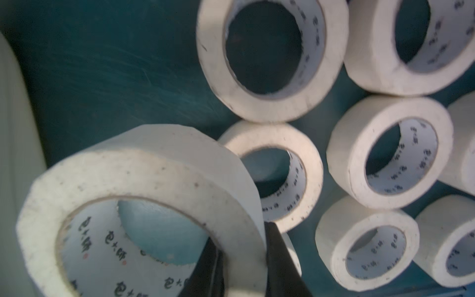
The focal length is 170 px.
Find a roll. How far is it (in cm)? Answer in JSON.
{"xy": [385, 190], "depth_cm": 19.2}
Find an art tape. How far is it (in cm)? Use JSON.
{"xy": [368, 242], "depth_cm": 25.4}
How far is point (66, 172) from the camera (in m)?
0.06
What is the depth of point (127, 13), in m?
0.14
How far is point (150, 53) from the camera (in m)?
0.15
